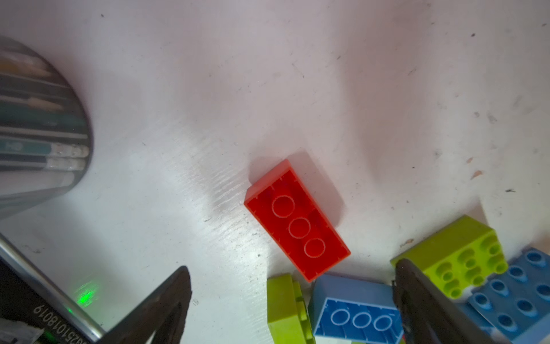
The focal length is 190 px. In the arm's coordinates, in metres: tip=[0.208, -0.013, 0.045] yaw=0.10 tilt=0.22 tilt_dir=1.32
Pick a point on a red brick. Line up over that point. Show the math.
Red brick: pixel (297, 220)
Where the gripper would land: (270, 229)
Offset right in the image ≈ 0.015 m
Offset up in the image ≈ 0.018 m
Image right, in the arm's axes = (cos(yaw), sin(yaw)) = (cos(0.10), sin(0.10)) = (0.995, 0.100)
Image up, in the arm's axes = (-sin(yaw), cos(yaw)) = (-0.100, 0.995)
Move = offset right × image right + offset up × image up = 0.015 × (0.995, 0.100) + 0.018 × (-0.100, 0.995) = (0.013, 0.019) m
New position = tip + move = (0.208, -0.013) + (0.013, 0.019) = (0.221, 0.006) m
Length of the move = √(0.013² + 0.019²) = 0.023 m
Lined up to begin with (within 0.02 m)? 0.023 ≥ 0.02, so no
